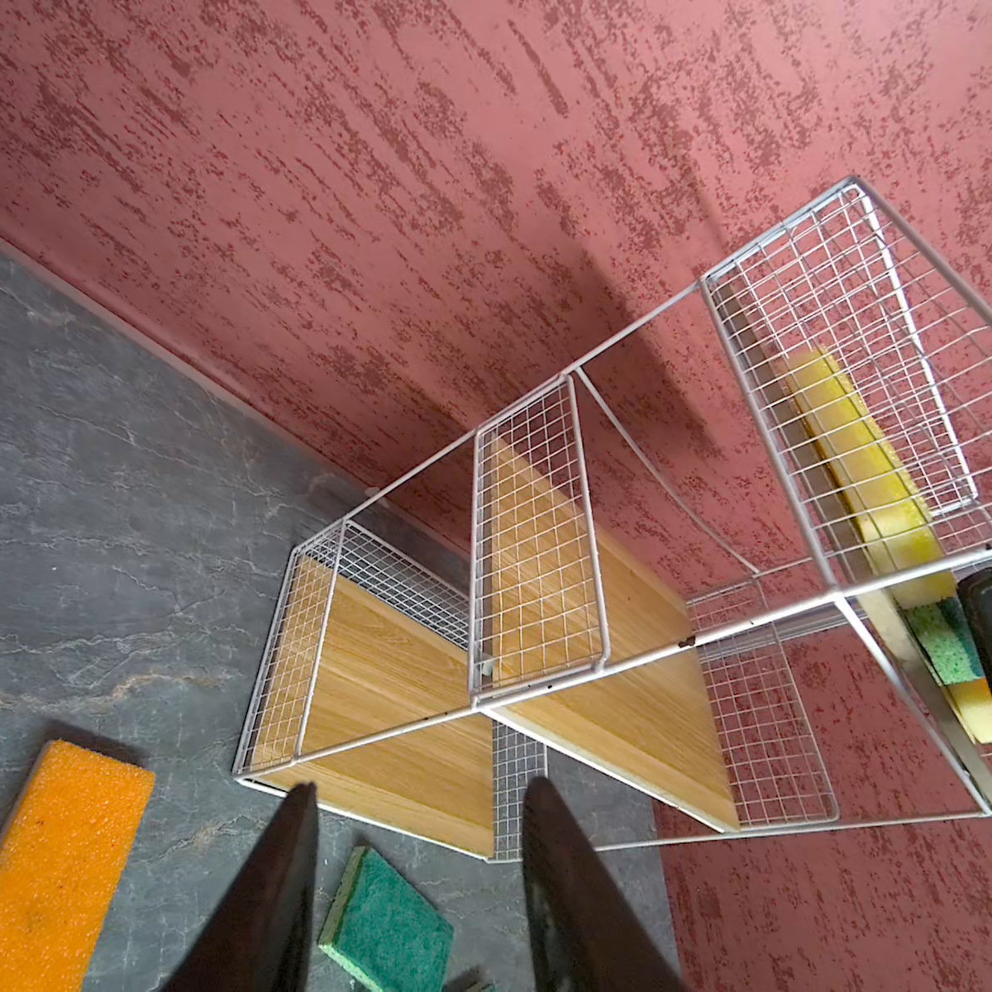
An instruction says 'move ___ from the orange sponge at (26, 927) to reach the green sponge at (385, 938)' in the camera's view. Which word would make it wrong, left or right? Answer: left
If you cut out the orange sponge at (26, 927) and the yellow sponge at (875, 484) and pasted them in a row keeping their left-to-right order, which would be leftmost, the orange sponge at (26, 927) or the yellow sponge at (875, 484)? Answer: the orange sponge
After applying np.flipud to the image, which would appear lower, the yellow sponge at (875, 484) or the orange sponge at (26, 927)? Answer: the yellow sponge
Which way should I push the green sponge at (385, 938) to get it closer to the yellow sponge at (875, 484): left or right, from the camera's view? Answer: right
